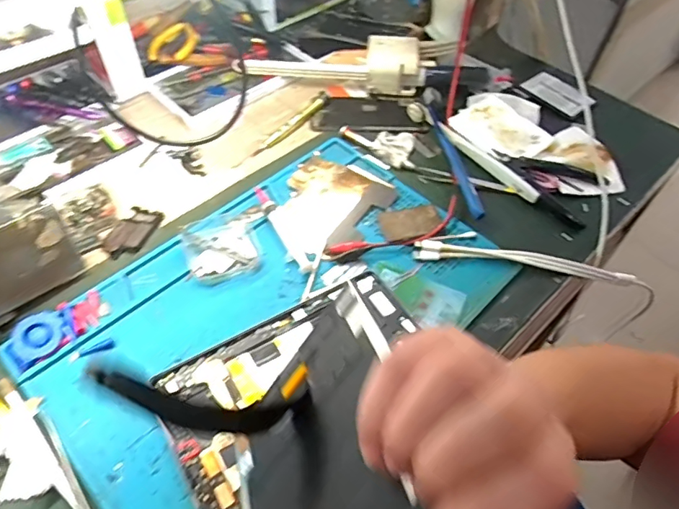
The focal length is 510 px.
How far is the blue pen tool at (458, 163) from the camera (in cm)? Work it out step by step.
Opposite edges: (430, 106), (480, 218)
Real size parallel to the image plane: about 13.1 cm
Apparent size = sqrt((480 - 430)^2 + (218 - 106)^2) = 123 px
Depth = focal length * real size / apparent size = 510 * 13.1 / 123 = 54.3 cm
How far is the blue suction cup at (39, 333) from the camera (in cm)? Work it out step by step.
Opposite edges: (12, 348), (63, 323)
Real size parallel to the image plane: about 4.5 cm
Apparent size = sqrt((63 - 12)^2 + (348 - 323)^2) = 57 px
Depth = focal length * real size / apparent size = 510 * 4.5 / 57 = 40.3 cm
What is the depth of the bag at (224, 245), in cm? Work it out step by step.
Opposite edges: (188, 266), (255, 244)
Real size parallel to the image plane: about 6.4 cm
Apparent size = sqrt((255 - 188)^2 + (266 - 244)^2) = 71 px
Depth = focal length * real size / apparent size = 510 * 6.4 / 71 = 46.0 cm
